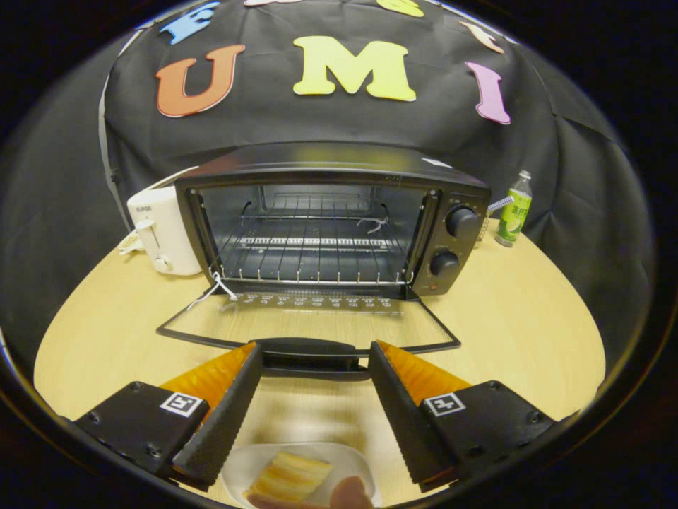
The spot at pixel <385, 357> appears at a camera distance of 4.8 inches.
Depth-wise, of the spot at pixel <433, 244> and the spot at pixel <310, 179>, the nearer is the spot at pixel <310, 179>.
From the lens, the spot at pixel <194, 226> is about 8.2 inches away.
The real-world distance between the spot at pixel <310, 179> and the spot at pixel <369, 343> is approximately 7.9 inches.
